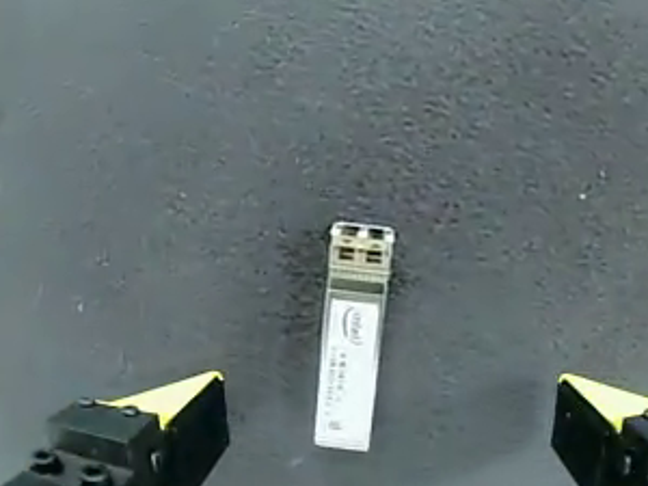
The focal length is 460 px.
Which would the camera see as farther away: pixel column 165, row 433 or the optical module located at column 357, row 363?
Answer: The optical module located at column 357, row 363
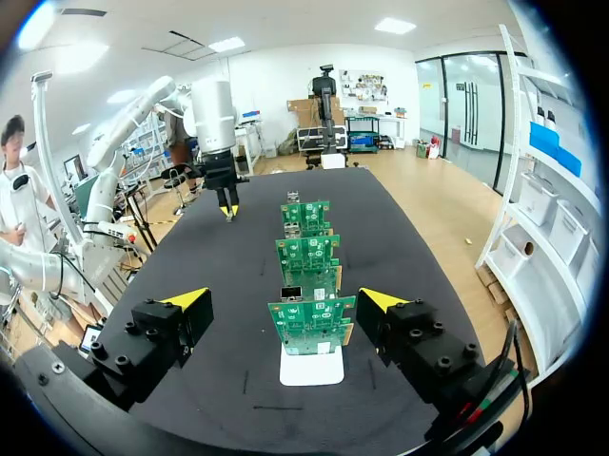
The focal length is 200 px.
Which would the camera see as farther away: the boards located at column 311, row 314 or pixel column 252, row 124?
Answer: Pixel column 252, row 124
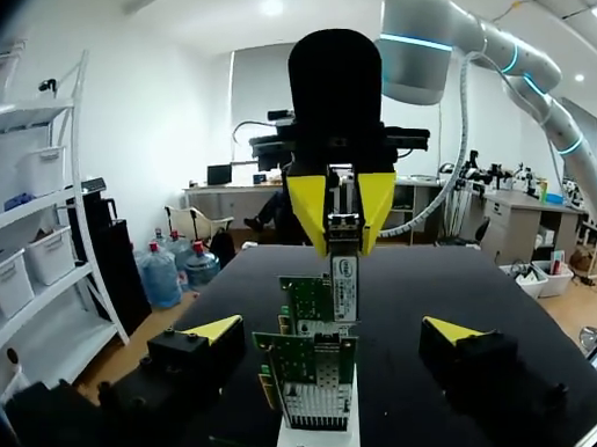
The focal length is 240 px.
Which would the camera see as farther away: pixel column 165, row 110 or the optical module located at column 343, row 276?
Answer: Pixel column 165, row 110
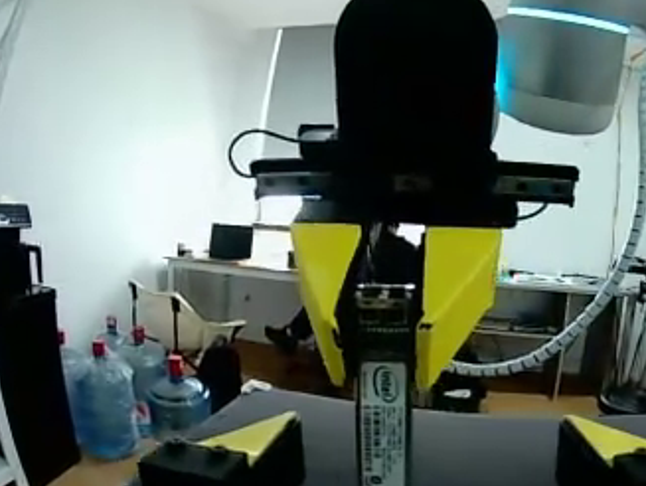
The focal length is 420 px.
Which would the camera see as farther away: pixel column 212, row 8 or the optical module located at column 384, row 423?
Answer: Pixel column 212, row 8
